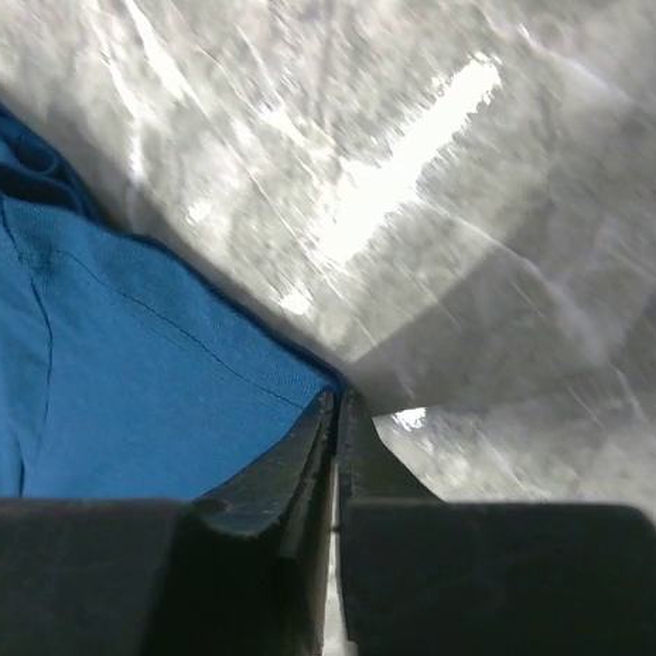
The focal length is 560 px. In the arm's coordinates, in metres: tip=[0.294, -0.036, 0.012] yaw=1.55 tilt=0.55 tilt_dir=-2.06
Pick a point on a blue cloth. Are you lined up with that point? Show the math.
Blue cloth: pixel (72, 366)
Going straight down, the gripper lands at: (339, 404)
Gap right in the picture ≈ -0.112 m
Gap up in the picture ≈ -0.027 m (as if seen from straight overhead; perspective puts the point's pixel above the landing spot)
Picture right, in the arm's axes = (cos(yaw), sin(yaw)) = (cos(1.55), sin(1.55)) = (0.021, 1.000)
Picture up, in the arm's axes = (-sin(yaw), cos(yaw)) = (-1.000, 0.021)
Move = gap right · picture right + gap up · picture up = -0.112 · (0.021, 1.000) + (-0.027) · (-1.000, 0.021) = (0.025, -0.113) m
New position = tip + move = (0.294, -0.036) + (0.025, -0.113) = (0.319, -0.149) m
Length of the move = √(0.025² + (-0.113)²) = 0.116 m
Lined up (within 0.02 m)? 0.116 ≥ 0.02, so no
